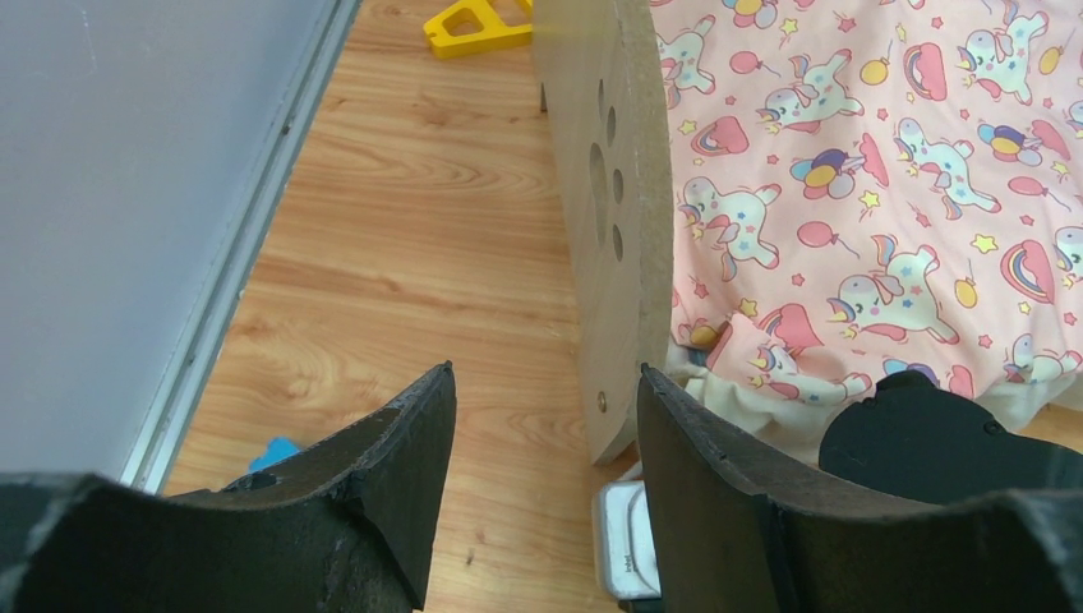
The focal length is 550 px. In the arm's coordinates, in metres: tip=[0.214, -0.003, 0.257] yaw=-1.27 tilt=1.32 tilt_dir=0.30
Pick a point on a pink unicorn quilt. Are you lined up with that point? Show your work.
Pink unicorn quilt: at (878, 115)
Spot straight below the gripper: (541, 489)
Gap right in the picture: about 0.175 m
Gap up in the picture: about 0.170 m
Picture right, in the arm's axes = (cos(yaw), sin(yaw)) = (cos(-1.27), sin(-1.27)) = (0.296, -0.955)
Picture up, in the arm's axes = (-sin(yaw), cos(yaw)) = (0.955, 0.296)
Move = gap right * picture right + gap up * picture up = 0.175 * (0.296, -0.955) + 0.170 * (0.955, 0.296) = (0.214, -0.117) m
Goal = tip + move = (0.214, -0.003) + (0.214, -0.117) = (0.428, -0.120) m
Length of the move = sqrt(0.214^2 + (-0.117)^2) = 0.244 m
Lined up (within 0.02 m)? 0.244 >= 0.02, so no
